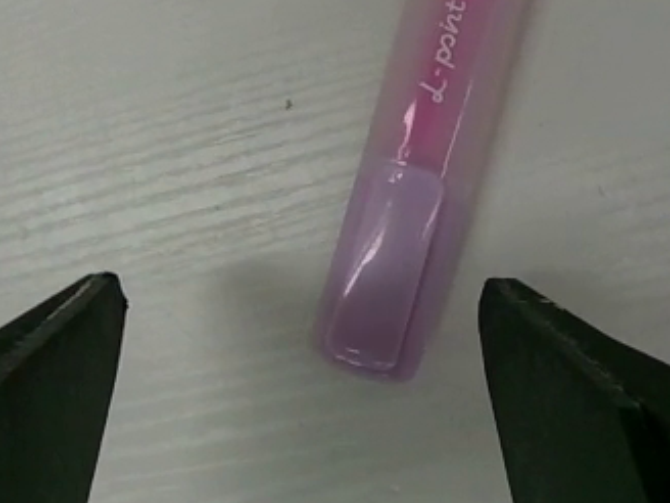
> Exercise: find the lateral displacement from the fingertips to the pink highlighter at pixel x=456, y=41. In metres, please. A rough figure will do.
0.03 m to the right
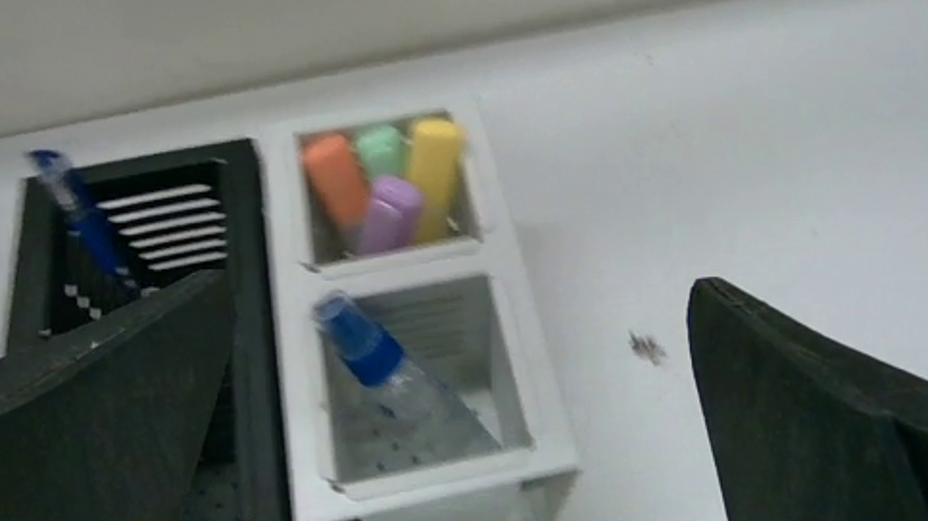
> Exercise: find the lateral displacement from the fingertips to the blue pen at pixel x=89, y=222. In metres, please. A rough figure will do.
0.18 m to the left
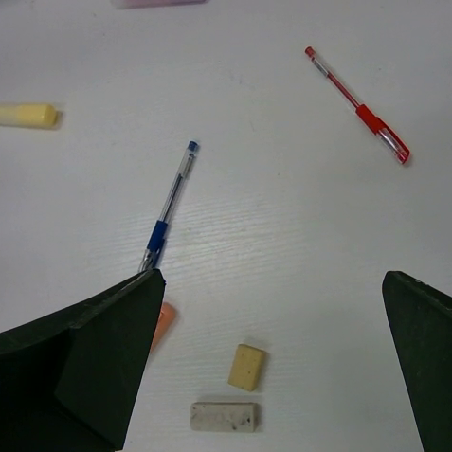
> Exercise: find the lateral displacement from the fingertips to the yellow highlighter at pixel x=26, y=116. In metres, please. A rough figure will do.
0.27 m to the left
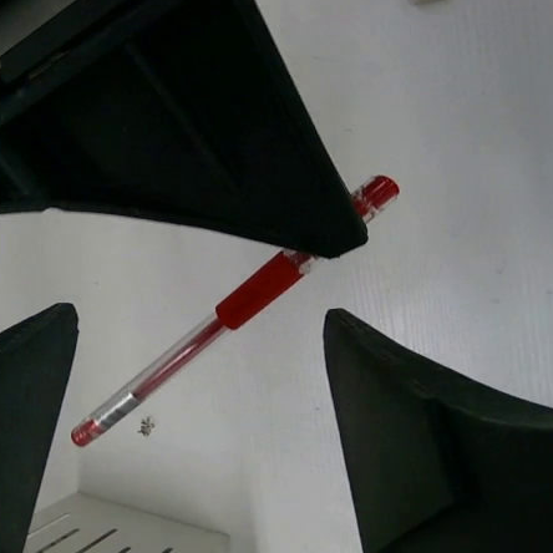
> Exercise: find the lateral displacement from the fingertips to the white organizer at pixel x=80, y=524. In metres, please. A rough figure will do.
0.11 m to the left
